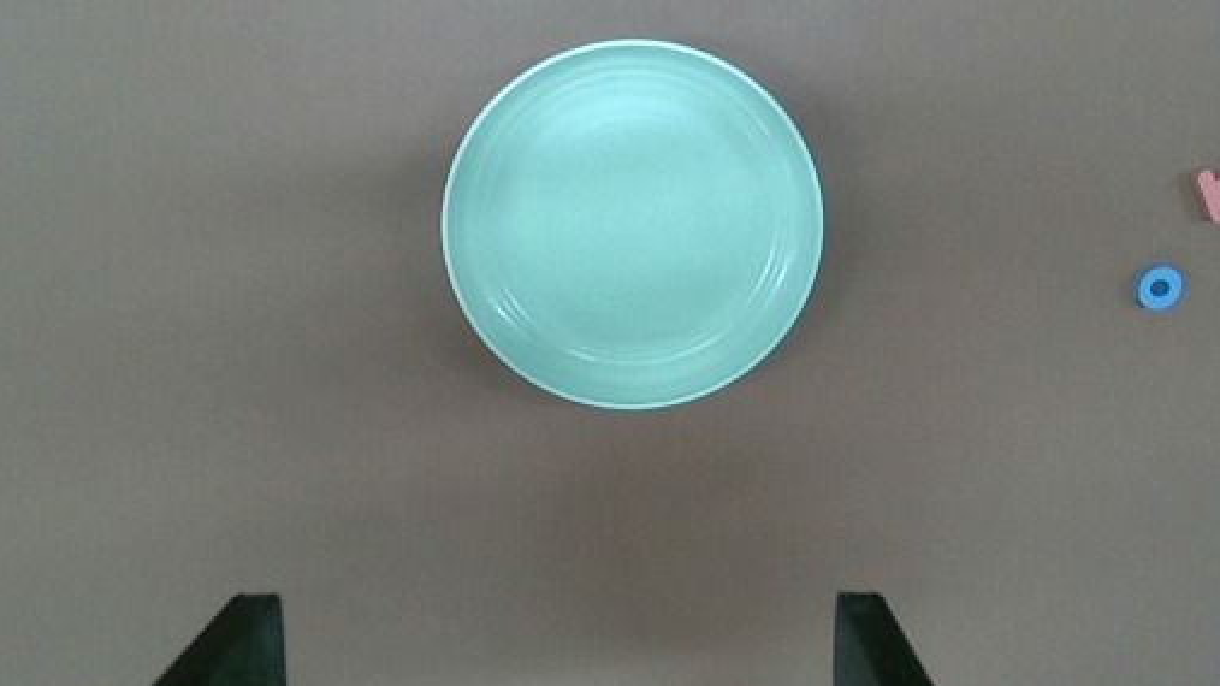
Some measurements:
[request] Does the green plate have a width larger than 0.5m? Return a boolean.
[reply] false
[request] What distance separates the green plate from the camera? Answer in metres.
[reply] Close to 0.503m.
